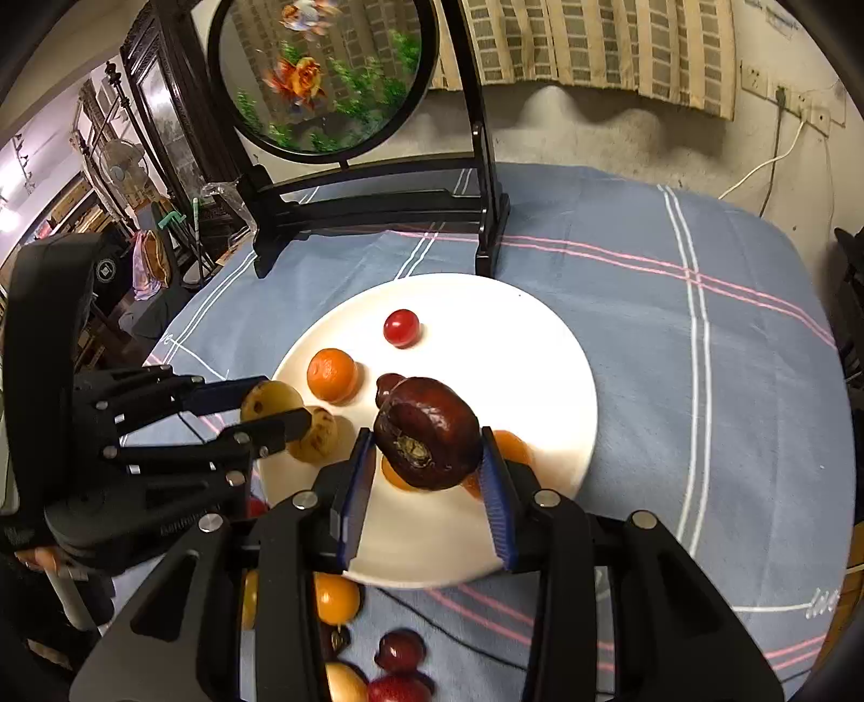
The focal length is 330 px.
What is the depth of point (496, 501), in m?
0.084
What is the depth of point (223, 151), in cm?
107.0
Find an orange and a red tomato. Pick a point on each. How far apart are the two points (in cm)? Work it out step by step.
Orange: at (331, 373), depth ≈ 25.2 cm
Red tomato: at (403, 325), depth ≈ 27.7 cm
Gap in the image plane ≈ 6.8 cm
Depth gap = 27.7 - 25.2 = 2.5 cm
Distance = √(gap in the image plane² + depth gap²) = √(6.8² + 2.5²) = 7.2 cm
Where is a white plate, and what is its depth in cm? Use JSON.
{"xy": [493, 342], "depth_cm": 26.7}
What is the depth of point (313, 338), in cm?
29.5
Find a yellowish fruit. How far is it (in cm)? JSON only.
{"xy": [268, 398], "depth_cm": 16.2}
